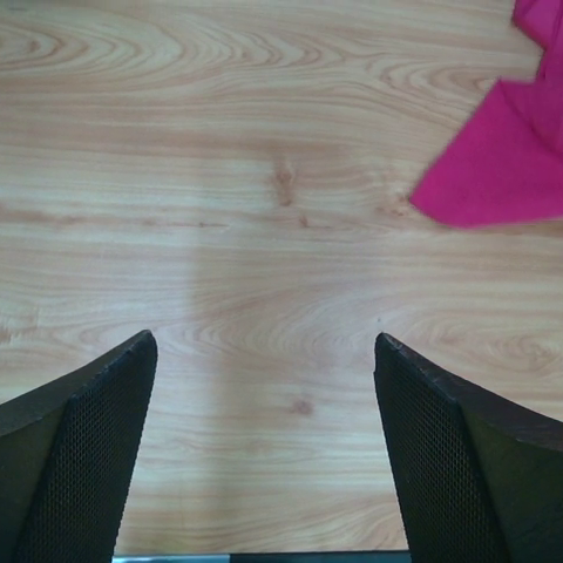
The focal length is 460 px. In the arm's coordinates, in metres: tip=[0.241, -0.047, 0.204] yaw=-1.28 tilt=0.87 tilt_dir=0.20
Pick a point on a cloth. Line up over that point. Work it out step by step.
Cloth: pixel (544, 151)
Spot straight below the gripper: (237, 312)
Gap right in the image ≈ 0.241 m
Gap up in the image ≈ 0.128 m
Image right, in the arm's axes = (cos(yaw), sin(yaw)) = (cos(-1.28), sin(-1.28)) = (0.287, -0.958)
Image up, in the arm's axes = (-sin(yaw), cos(yaw)) = (0.958, 0.287)
Move = gap right * image right + gap up * image up = 0.241 * (0.287, -0.958) + 0.128 * (0.958, 0.287) = (0.192, -0.194) m
Target = tip + move = (0.241, -0.047) + (0.192, -0.194) = (0.433, -0.241) m
Length of the move = sqrt(0.192^2 + (-0.194)^2) = 0.273 m
Lined up before the move (within 0.02 m)? 0.273 >= 0.02, so no
